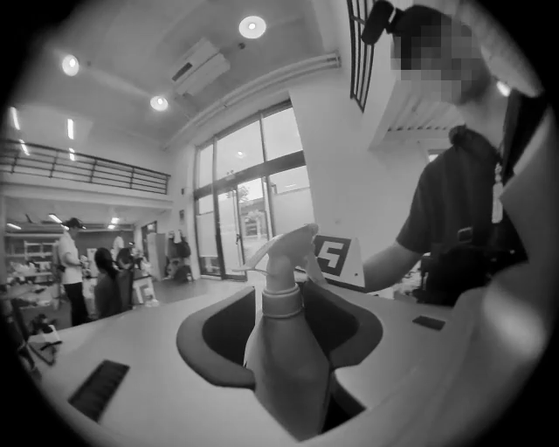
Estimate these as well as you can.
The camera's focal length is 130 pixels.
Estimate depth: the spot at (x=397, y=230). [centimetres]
Around 170 cm
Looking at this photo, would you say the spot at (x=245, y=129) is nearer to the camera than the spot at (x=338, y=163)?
No
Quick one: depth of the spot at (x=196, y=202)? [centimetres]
Around 338 cm
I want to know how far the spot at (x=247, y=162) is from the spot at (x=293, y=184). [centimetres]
Around 125 cm
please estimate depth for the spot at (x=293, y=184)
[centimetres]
Around 256 cm
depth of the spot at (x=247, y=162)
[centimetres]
Around 286 cm
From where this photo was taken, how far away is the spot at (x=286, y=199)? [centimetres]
Around 261 cm
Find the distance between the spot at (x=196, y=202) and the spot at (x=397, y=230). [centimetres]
Around 464 cm
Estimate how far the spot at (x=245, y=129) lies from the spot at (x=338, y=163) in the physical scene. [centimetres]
Around 250 cm
